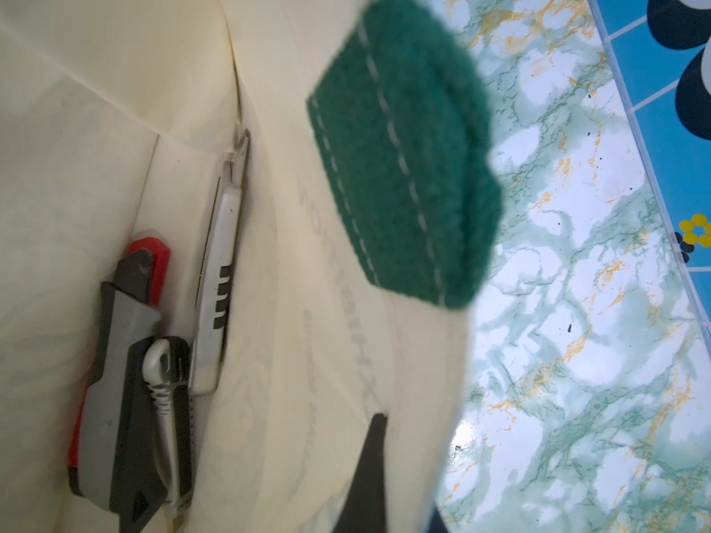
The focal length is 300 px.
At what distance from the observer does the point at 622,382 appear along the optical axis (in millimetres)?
244

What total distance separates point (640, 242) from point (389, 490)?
0.316 meters

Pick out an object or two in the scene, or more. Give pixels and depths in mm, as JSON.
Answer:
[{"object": "red-grey knife", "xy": [121, 391], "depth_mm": 160}, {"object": "slim white knife", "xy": [221, 276], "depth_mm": 175}]

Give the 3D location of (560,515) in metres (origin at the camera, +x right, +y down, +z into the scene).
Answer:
(0.170, 0.194, 0.238)

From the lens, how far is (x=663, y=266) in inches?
9.78

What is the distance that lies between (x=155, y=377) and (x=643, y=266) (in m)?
0.373

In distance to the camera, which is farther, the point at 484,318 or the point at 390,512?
the point at 484,318

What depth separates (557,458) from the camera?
239 millimetres

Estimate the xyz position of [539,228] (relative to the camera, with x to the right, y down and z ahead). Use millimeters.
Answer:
(157, -30, 241)

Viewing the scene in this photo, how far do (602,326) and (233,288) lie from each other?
29.5cm

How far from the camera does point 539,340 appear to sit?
0.785ft

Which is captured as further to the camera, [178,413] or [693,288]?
[693,288]

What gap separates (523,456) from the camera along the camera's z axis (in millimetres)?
237

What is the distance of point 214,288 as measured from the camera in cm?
17.3

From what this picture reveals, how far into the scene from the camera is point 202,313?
17.0 cm

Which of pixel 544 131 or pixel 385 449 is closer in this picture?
pixel 385 449

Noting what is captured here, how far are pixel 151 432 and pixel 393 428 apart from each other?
160 millimetres

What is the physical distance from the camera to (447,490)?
0.763 ft
